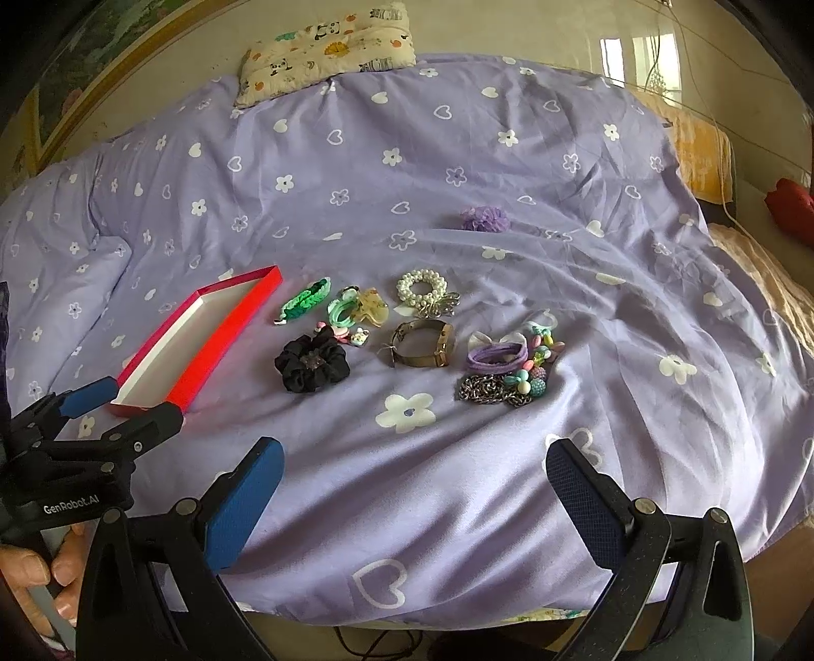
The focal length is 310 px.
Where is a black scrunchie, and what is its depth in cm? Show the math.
Pixel: (311, 364)
Opposite edges: (281, 377), (343, 348)
Size in the image = √((343 - 281)² + (377 - 348)²) = 68 px
Physical size ≈ 5.9 cm
Distance from the camera = focal length · physical size / size in the image = 310 · 5.9 / 68 = 26.9 cm
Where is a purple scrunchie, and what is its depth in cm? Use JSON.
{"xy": [483, 218], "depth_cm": 43.4}
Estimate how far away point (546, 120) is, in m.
0.48
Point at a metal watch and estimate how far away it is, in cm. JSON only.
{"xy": [423, 342], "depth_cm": 28.7}
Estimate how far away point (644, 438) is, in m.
0.17
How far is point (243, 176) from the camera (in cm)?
55.3
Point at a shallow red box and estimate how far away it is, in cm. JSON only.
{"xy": [223, 330], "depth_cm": 32.1}
